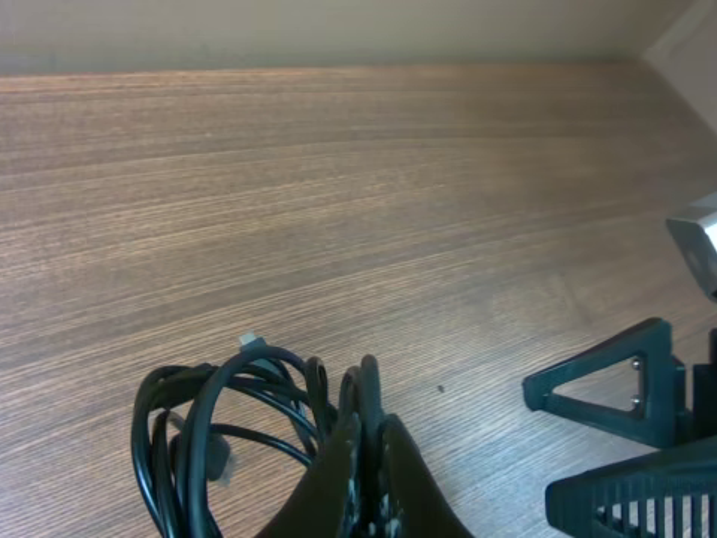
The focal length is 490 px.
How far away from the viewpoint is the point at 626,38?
0.712m

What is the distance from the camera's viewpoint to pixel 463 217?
44.6 centimetres

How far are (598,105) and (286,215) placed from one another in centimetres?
49.1

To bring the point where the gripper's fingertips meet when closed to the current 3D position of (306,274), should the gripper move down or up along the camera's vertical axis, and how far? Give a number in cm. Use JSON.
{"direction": "up", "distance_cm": 3.0}

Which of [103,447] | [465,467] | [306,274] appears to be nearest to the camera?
[103,447]

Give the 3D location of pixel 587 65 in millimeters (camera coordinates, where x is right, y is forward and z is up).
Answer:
(333, 688, 296)

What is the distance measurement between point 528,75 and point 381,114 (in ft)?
0.839

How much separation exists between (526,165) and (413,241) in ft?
0.634

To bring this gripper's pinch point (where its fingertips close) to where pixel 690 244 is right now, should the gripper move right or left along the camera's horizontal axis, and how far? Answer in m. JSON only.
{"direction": "right", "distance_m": 0.129}

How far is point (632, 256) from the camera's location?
1.630ft

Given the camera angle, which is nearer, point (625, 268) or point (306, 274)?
point (306, 274)

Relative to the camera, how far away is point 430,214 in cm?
43.5

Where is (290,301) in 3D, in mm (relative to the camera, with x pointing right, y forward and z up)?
(-48, 347, -23)

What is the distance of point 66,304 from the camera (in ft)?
0.983

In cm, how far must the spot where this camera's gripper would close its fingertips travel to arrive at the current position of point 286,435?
22.0

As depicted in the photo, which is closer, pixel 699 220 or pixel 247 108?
pixel 699 220

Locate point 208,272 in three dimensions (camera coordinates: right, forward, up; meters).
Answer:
(-0.104, 0.339, -0.003)

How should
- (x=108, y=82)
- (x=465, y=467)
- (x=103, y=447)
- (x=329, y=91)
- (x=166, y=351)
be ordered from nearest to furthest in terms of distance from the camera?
(x=103, y=447)
(x=166, y=351)
(x=465, y=467)
(x=108, y=82)
(x=329, y=91)

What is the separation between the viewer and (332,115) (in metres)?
0.460

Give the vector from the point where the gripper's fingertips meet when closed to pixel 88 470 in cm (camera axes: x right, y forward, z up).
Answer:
(-14.5, 16.4, -7.3)

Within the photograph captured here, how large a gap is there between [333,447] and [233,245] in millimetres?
295

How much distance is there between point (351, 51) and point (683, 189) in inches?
17.66

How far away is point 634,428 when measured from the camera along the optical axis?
0.776 feet

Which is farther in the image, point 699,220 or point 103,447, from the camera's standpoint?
point 103,447

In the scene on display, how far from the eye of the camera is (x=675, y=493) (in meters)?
0.142

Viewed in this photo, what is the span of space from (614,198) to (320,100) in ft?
1.135

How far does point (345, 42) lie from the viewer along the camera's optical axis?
19.67 inches
